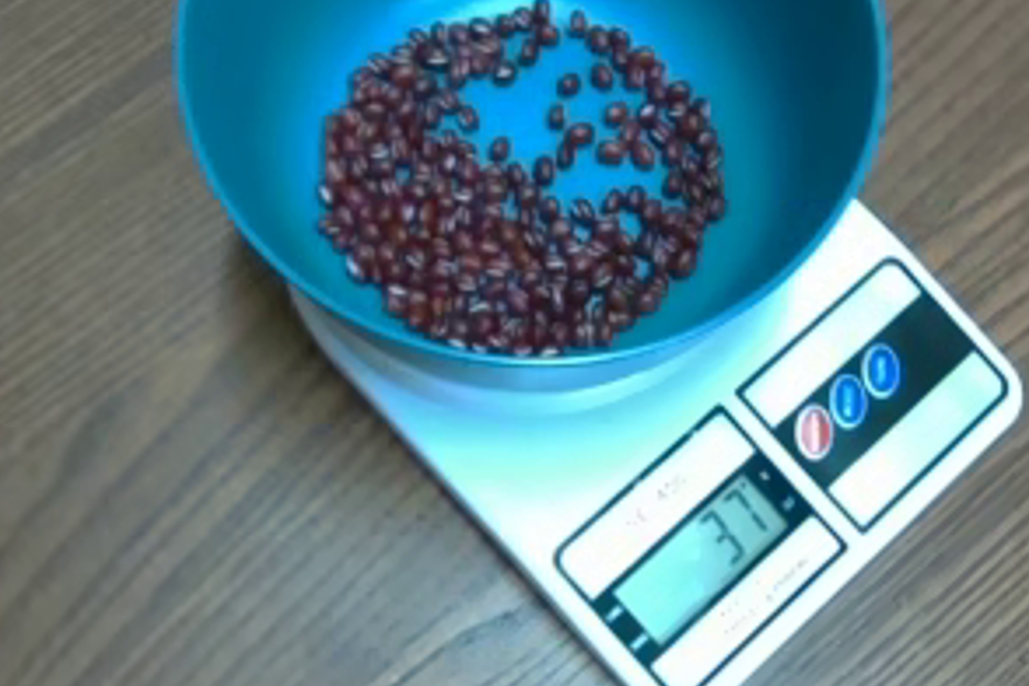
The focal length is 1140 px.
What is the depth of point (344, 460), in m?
0.343
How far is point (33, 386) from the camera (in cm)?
34.4
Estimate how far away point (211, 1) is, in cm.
26.8
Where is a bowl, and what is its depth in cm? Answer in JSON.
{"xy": [785, 5], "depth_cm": 30.0}
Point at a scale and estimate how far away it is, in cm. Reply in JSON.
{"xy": [841, 421], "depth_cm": 33.3}
